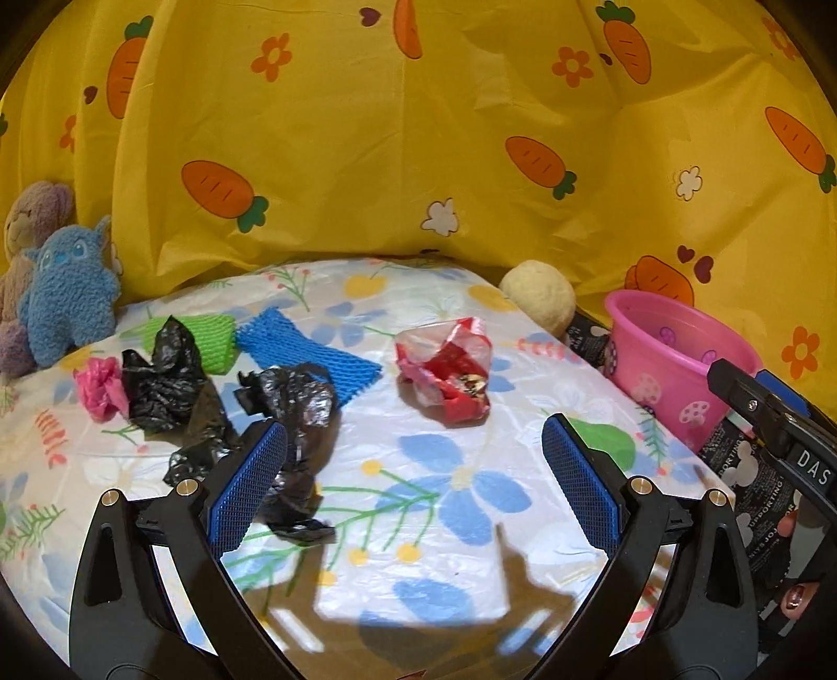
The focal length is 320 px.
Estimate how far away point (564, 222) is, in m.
0.58
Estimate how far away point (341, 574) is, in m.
0.14
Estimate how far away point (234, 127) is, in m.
0.35
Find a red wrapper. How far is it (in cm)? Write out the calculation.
Location: (445, 360)
Edges: (439, 323), (455, 422)
Apparent size = sqrt((455 - 439)**2 + (422 - 323)**2) = 100 px
Real size ~ 7.9 cm
Distance from the camera = focal length * real size / apparent size = 320 * 7.9 / 100 = 25.3 cm
